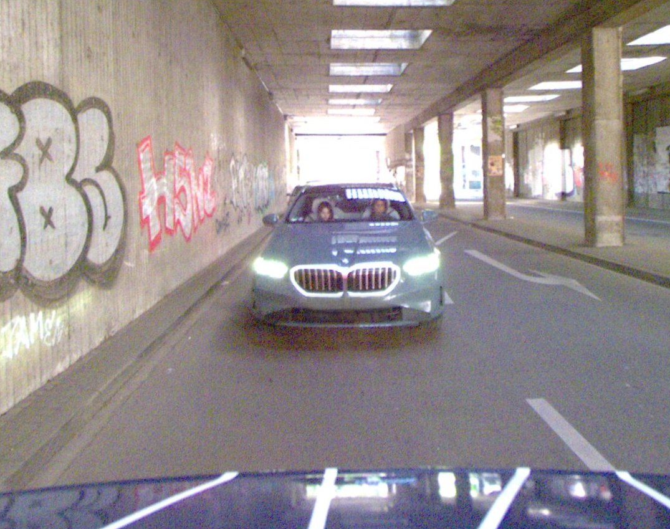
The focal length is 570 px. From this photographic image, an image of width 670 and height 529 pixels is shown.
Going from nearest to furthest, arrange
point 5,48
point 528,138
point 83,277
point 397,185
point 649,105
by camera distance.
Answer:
point 5,48, point 83,277, point 649,105, point 528,138, point 397,185

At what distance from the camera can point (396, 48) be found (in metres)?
14.2

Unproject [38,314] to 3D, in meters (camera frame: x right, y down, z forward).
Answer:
(-2.20, 0.34, 4.26)

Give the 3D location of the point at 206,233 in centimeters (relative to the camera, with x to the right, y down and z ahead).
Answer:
(-230, -58, 1004)

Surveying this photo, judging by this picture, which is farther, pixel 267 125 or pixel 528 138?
pixel 528 138

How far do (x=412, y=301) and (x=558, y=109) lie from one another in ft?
91.3

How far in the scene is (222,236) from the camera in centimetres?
1144

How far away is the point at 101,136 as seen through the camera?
5.24m

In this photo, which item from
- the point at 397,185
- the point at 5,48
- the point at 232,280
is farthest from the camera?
the point at 397,185

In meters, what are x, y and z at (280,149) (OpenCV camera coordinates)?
(-2.59, -5.39, 25.69)

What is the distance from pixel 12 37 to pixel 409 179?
32.3 m

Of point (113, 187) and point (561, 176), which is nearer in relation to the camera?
point (113, 187)

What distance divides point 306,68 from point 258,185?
152 inches

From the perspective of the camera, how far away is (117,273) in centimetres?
572

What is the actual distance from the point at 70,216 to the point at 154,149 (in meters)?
2.49

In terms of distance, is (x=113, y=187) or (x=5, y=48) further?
(x=113, y=187)

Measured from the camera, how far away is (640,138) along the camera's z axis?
23842 millimetres

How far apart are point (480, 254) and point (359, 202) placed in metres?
5.43

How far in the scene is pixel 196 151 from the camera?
9189 mm

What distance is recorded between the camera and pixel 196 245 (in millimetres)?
9202

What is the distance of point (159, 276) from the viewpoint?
284 inches

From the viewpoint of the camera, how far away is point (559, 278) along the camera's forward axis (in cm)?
900

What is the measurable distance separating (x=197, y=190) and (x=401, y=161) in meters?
29.4
